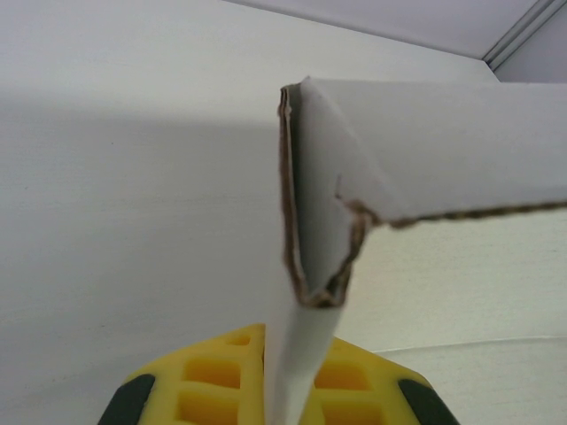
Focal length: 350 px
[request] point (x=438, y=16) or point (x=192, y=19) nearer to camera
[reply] point (x=192, y=19)
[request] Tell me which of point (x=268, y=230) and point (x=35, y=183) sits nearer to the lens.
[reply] point (x=35, y=183)
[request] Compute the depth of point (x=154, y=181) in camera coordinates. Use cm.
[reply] 25.5
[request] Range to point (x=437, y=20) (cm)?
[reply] 57.2
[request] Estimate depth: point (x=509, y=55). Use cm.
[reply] 66.8
